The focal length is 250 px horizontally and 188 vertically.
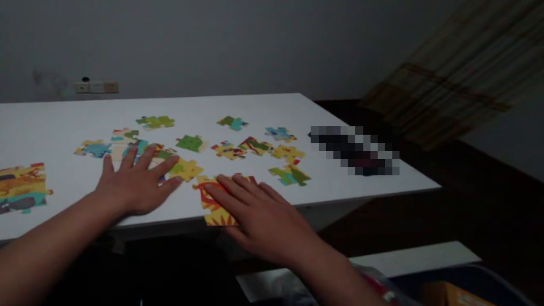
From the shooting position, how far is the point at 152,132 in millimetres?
487

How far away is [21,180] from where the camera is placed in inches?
11.22

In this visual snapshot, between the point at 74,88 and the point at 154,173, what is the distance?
1.278 m

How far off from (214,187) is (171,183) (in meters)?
0.071

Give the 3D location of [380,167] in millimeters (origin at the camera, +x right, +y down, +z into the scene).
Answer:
(192, 37, 623)

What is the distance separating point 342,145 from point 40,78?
4.887 ft

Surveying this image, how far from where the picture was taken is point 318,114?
0.764 metres

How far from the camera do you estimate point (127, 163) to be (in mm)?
383

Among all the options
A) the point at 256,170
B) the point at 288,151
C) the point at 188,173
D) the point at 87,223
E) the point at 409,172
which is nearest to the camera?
the point at 87,223

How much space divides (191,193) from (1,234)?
0.909 ft

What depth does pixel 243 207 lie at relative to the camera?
1.255ft

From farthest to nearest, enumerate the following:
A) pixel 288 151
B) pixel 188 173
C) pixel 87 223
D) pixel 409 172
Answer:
pixel 409 172 → pixel 288 151 → pixel 188 173 → pixel 87 223

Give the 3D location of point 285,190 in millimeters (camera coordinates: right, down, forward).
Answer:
(18, 81, 462)

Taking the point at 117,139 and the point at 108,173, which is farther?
the point at 117,139

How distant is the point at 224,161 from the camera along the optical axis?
483 millimetres

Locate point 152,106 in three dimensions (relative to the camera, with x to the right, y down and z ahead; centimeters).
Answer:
(-28.9, -15.7, 58.2)

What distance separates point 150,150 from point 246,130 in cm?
23.9

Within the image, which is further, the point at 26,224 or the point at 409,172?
the point at 409,172

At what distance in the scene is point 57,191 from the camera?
0.300 meters

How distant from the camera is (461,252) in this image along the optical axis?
0.882 metres

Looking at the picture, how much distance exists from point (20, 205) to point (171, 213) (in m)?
0.228

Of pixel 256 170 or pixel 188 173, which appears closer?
pixel 188 173

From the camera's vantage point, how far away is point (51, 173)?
12.47 inches
